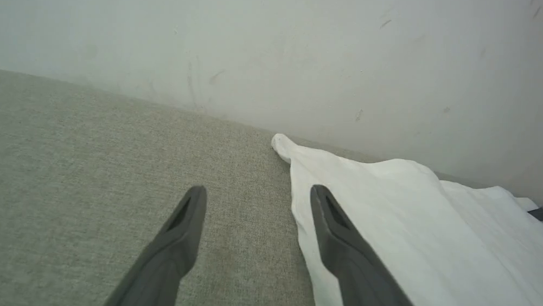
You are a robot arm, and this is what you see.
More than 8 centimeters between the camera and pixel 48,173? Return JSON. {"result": true}
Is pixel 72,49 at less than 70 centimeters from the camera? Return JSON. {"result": true}
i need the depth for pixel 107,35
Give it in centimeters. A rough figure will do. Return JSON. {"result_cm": 35}
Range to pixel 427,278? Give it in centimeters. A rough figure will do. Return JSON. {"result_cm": 16}
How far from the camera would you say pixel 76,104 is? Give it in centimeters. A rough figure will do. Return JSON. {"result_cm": 24}
